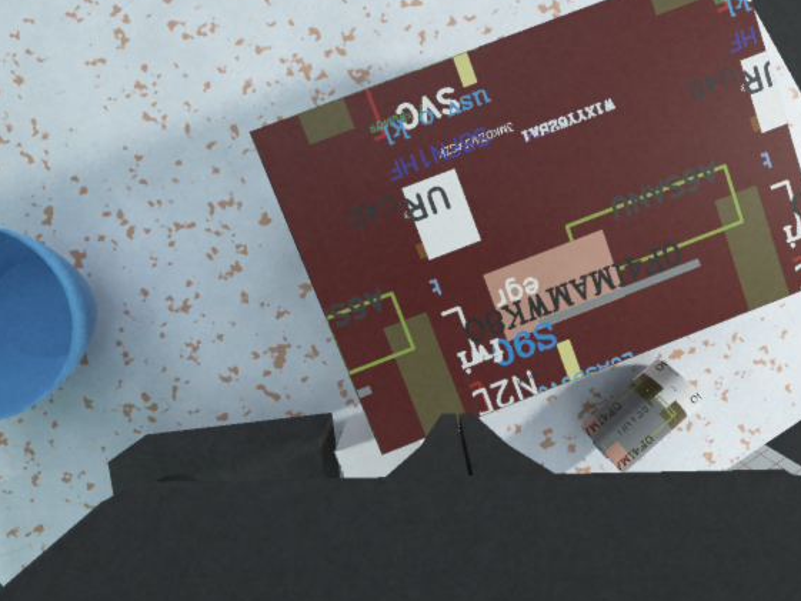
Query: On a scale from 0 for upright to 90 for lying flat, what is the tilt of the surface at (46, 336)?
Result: 90°
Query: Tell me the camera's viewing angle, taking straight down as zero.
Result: 8°
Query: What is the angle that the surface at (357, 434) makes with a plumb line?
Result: 0°
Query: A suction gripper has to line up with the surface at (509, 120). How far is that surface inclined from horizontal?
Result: 0°
